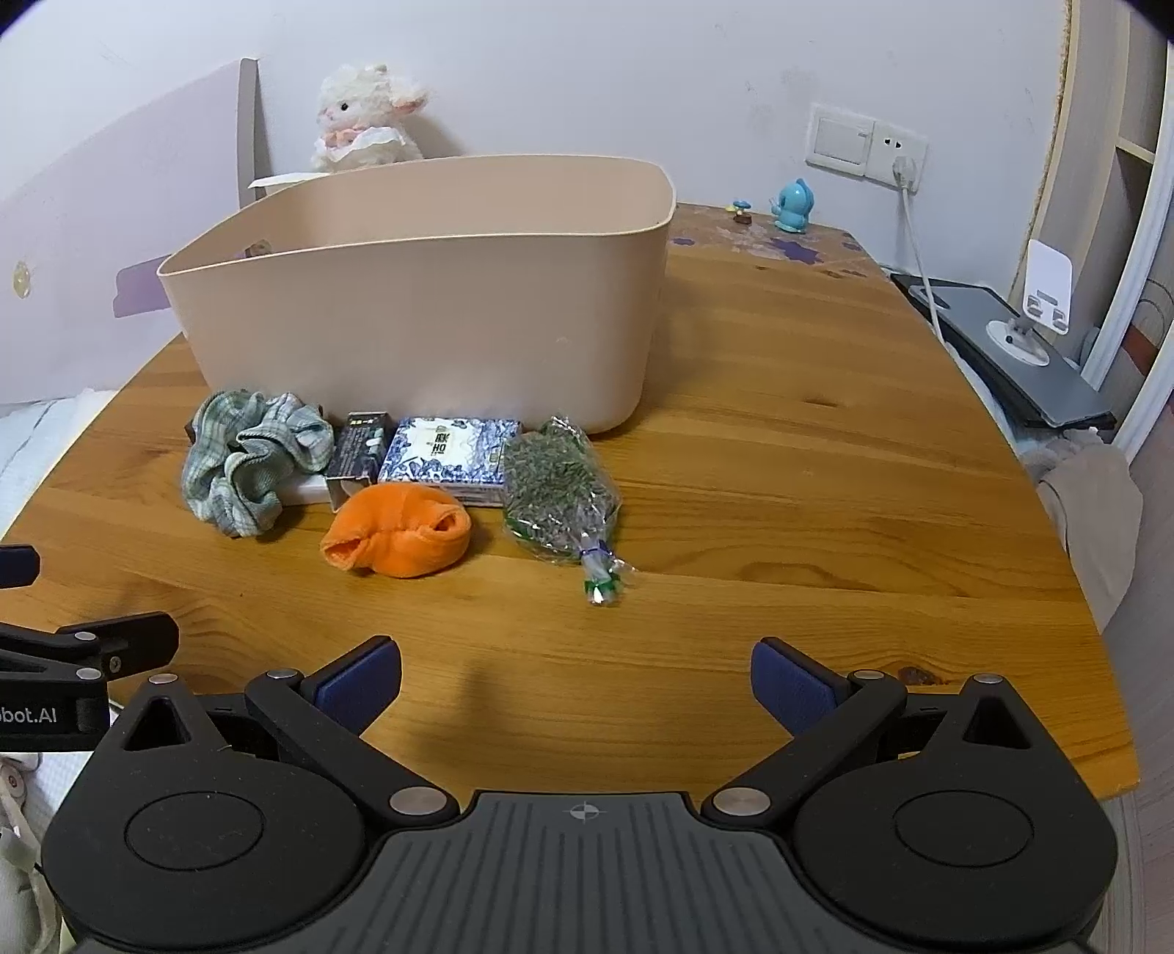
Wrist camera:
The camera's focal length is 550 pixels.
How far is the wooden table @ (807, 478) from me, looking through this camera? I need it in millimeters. I'd say 281mm.
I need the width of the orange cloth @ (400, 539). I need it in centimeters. The orange cloth @ (400, 539): about 4.1cm.
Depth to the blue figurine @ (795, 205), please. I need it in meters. The camera is 0.567m from the blue figurine @ (795, 205).
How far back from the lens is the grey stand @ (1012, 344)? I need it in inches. About 20.1in from the camera.
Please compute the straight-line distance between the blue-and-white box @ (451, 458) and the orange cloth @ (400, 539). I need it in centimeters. Looks like 5.0cm.
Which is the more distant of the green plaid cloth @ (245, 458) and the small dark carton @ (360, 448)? The small dark carton is further.
